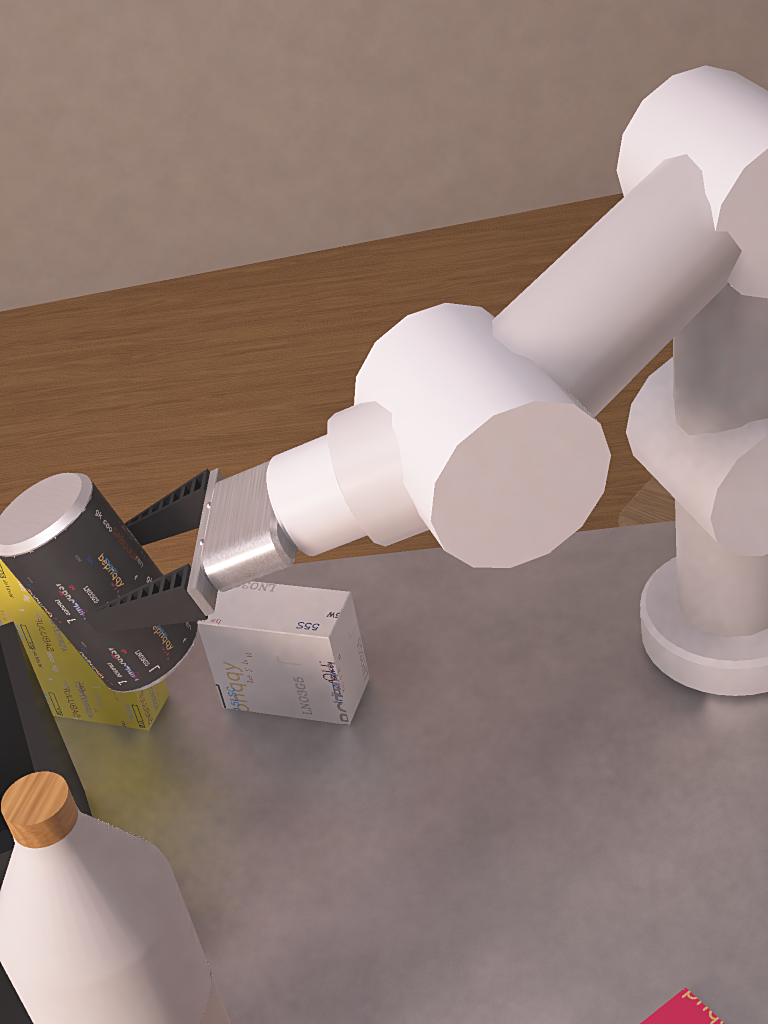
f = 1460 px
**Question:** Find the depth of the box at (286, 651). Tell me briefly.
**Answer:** Its depth is about 104 cm.

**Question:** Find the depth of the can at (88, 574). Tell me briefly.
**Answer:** Its depth is about 81 cm.

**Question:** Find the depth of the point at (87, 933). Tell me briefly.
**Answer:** Its depth is about 65 cm.

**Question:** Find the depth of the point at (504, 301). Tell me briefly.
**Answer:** Its depth is about 307 cm.

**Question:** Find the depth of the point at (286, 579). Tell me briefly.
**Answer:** Its depth is about 121 cm.

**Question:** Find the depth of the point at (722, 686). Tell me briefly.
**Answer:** Its depth is about 103 cm.

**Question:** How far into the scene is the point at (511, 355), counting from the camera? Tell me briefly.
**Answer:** 75 cm or so.

